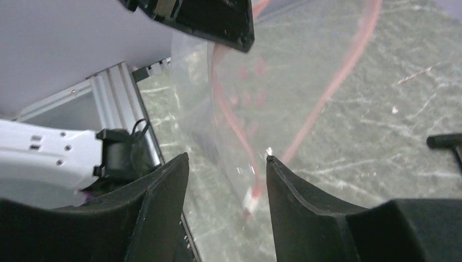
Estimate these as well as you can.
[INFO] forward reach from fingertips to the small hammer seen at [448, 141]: 158 millimeters.
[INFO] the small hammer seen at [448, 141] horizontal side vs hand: Right.
